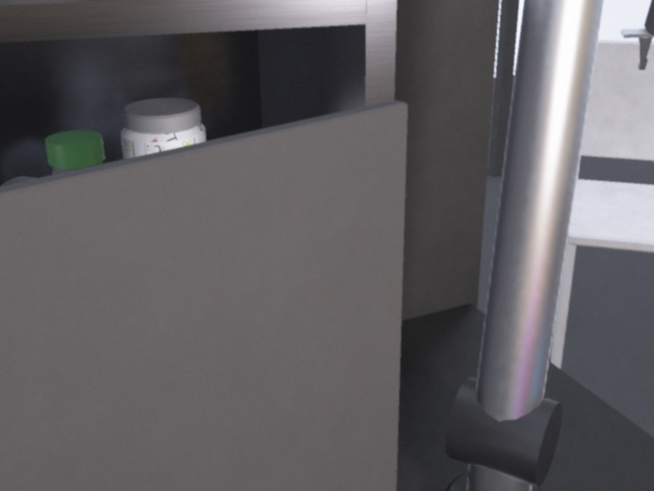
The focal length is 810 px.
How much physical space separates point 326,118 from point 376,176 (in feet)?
0.130

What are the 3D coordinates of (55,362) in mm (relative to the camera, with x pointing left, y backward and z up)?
(94, -281, -41)

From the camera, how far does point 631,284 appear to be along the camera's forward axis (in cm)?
268.5

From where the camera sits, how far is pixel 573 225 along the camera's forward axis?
197.5 centimetres

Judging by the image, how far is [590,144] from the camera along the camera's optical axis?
2.219 meters

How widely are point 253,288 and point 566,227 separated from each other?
1.107 ft

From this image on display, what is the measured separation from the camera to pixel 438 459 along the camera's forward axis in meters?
0.800

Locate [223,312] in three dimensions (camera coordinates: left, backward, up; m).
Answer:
(0.041, -0.322, -0.027)

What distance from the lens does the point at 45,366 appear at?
27.9 centimetres

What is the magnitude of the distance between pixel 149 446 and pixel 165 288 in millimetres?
67

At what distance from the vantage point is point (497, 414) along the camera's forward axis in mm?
635

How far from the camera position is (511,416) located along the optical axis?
63.1 cm

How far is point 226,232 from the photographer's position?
0.310m

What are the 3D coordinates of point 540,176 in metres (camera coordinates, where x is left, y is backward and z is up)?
(-0.153, -0.573, 0.049)

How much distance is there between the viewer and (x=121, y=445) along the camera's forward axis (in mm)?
310
